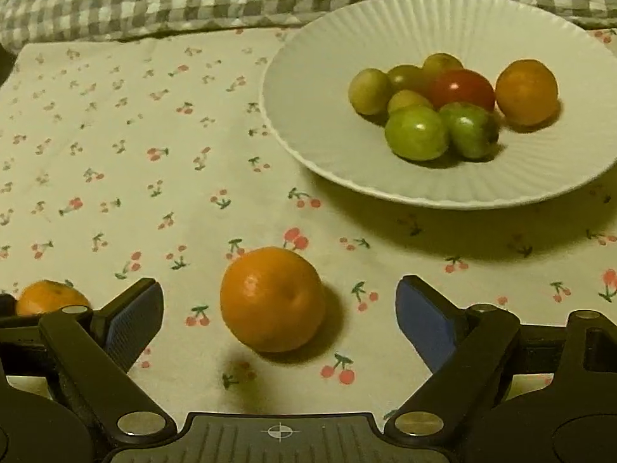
**Question:** If the column index for the small orange located at (272, 289) were accidentally copied from the red fruit located at (451, 86), would it be too large or too small, with columns numbered left to right?
[A] too small
[B] too large
**Answer:** [B]

**Question:** When the red fruit located at (451, 86) is dragged toward the photo's centre, which side of it leads, right or left?
[A] left
[B] right
**Answer:** [A]

**Question:** If y grows downward from the top of the photo, does the small orange located at (272, 289) have a smaller y than the red fruit located at (451, 86)?
[A] no
[B] yes
**Answer:** [A]

**Question:** If a banner gradually covered the image from the bottom up, which of the small orange located at (272, 289) or the red fruit located at (451, 86) would be hidden first?
[A] the red fruit
[B] the small orange
**Answer:** [B]

